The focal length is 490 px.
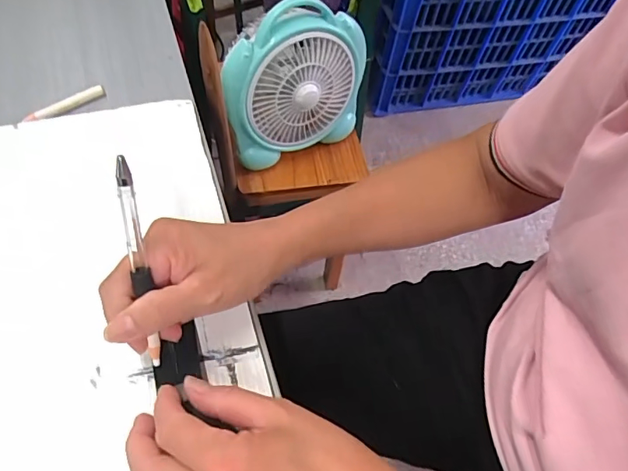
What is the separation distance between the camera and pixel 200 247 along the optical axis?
303mm

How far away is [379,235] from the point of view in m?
0.373

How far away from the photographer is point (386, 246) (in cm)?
39.0

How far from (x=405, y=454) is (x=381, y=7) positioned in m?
1.128

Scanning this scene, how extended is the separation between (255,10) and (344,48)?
42.38 inches

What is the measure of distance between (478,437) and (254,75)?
526mm

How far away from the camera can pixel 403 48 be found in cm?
131.0

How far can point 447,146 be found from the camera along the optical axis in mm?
411

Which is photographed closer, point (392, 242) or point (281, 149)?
point (392, 242)

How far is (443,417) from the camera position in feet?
1.630

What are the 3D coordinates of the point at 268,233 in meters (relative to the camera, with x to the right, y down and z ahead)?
(-0.031, -0.002, 0.331)

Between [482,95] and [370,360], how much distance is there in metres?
1.260

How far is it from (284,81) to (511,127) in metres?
0.417

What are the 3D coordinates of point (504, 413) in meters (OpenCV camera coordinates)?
(0.145, 0.135, 0.373)

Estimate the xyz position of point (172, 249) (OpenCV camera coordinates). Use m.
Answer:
(-0.086, 0.008, 0.296)

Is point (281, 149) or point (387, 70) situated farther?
point (387, 70)

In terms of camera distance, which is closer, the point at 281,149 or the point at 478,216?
the point at 478,216

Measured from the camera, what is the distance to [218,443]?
243mm

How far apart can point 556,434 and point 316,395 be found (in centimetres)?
25.6

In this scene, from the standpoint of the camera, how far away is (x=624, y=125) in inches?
10.10

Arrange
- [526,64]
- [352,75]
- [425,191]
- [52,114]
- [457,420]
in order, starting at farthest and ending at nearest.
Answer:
[526,64] → [352,75] → [457,420] → [52,114] → [425,191]

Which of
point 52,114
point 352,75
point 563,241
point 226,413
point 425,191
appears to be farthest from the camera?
point 352,75

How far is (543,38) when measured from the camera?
1395mm
